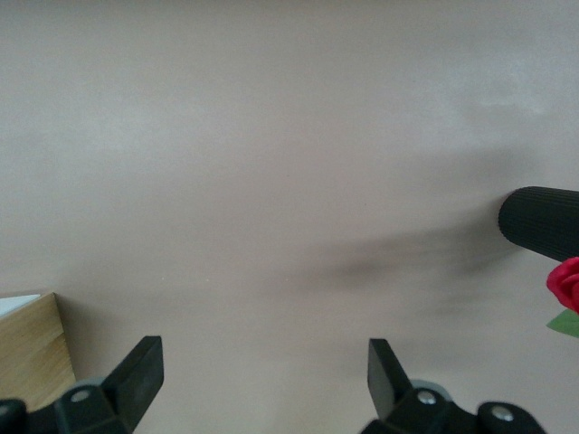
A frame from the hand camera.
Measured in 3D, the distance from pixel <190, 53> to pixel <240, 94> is 10 cm.
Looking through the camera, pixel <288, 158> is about 55 cm away.
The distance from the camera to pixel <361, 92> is 53 cm.
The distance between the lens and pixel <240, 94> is 53 cm.
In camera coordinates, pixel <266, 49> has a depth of 52 cm.
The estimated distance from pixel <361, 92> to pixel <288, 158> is 15 cm.
